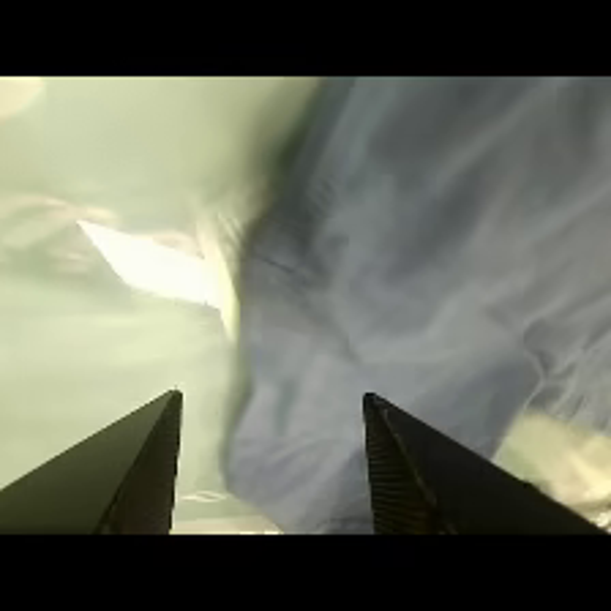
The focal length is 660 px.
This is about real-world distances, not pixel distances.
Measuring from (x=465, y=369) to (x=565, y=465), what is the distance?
0.306m

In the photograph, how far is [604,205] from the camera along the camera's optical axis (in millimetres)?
263

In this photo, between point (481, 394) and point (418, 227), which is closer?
point (418, 227)

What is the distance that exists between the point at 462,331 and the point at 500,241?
0.183 feet

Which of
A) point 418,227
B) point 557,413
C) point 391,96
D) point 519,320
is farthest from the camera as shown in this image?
point 557,413

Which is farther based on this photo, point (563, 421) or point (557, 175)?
point (563, 421)

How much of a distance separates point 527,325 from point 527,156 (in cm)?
12.1

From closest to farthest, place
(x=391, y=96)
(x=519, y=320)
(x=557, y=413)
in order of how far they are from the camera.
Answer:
(x=391, y=96) < (x=519, y=320) < (x=557, y=413)

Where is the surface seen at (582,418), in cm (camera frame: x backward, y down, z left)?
(-47.9, 7.5, -21.8)

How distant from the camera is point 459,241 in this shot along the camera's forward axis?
0.773 ft

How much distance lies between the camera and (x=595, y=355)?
0.389 metres

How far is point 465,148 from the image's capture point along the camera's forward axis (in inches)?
7.90

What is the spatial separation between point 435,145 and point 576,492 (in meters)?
0.589

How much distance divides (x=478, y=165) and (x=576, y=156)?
0.149 feet

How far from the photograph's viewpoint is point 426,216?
0.218 meters

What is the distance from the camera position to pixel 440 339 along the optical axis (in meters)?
0.286

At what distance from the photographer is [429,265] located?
239 millimetres

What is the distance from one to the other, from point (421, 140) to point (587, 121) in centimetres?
6.7

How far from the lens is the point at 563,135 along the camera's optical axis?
21.6 centimetres

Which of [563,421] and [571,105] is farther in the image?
[563,421]

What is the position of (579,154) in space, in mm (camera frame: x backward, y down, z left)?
(-228, -57, -103)

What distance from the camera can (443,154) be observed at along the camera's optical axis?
0.199 metres

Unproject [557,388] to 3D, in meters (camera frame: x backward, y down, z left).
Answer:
(-0.403, 0.045, -0.168)
